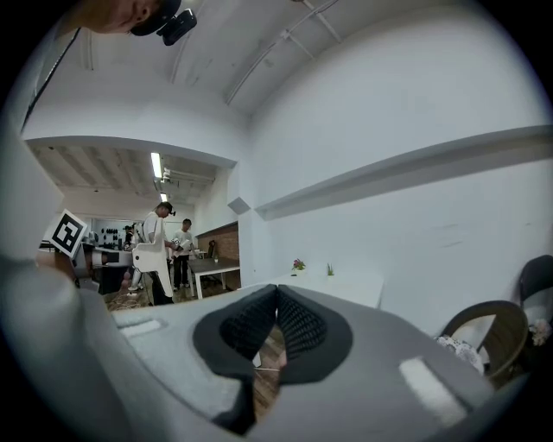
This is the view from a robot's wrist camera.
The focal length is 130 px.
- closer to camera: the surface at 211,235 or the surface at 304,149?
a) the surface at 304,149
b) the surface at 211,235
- a)
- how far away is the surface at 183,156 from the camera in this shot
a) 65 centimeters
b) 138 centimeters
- b)
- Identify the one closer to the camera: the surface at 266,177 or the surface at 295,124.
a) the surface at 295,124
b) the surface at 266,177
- a)
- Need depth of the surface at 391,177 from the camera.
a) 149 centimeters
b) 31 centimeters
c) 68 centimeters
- c)
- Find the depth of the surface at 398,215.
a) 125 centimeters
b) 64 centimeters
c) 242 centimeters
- b)
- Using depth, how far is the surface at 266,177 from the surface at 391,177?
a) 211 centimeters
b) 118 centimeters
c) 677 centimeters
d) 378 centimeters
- b)
